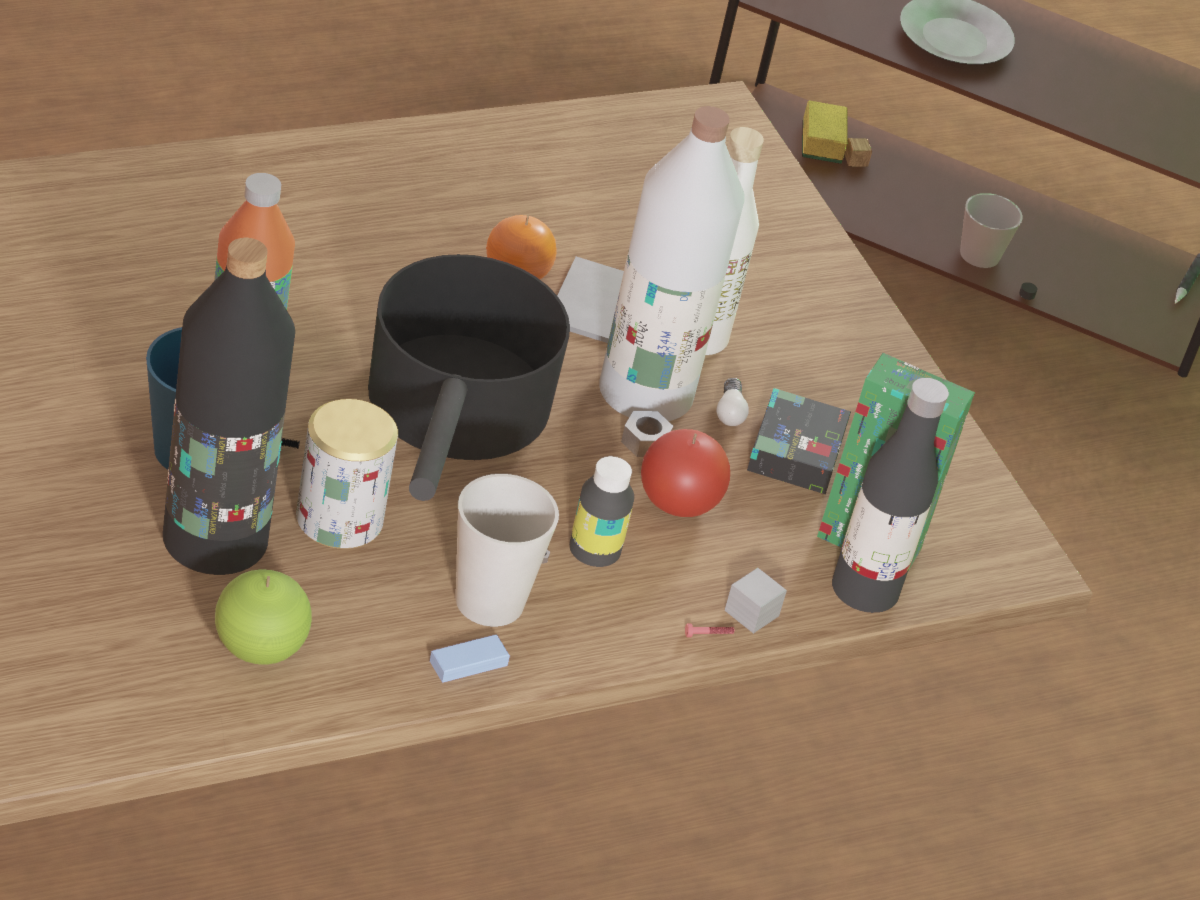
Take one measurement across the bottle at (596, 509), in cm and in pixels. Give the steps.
Physical span ~ 4.4 cm
Endpoints: (578, 505), (629, 518)
Span in pixels = sqrt((629 - 578)**2 + (518 - 505)**2) = 53 px
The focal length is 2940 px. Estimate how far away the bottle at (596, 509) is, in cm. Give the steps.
Distance = focal length * physical span / span in pixels = 2940 * 4.4 / 53 = 244.1 cm
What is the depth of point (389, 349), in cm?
253.4
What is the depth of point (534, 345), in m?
2.657
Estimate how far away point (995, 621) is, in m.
2.558
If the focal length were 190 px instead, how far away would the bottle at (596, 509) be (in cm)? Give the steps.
Distance = focal length * physical span / span in pixels = 190 * 4.4 / 53 = 15.8 cm
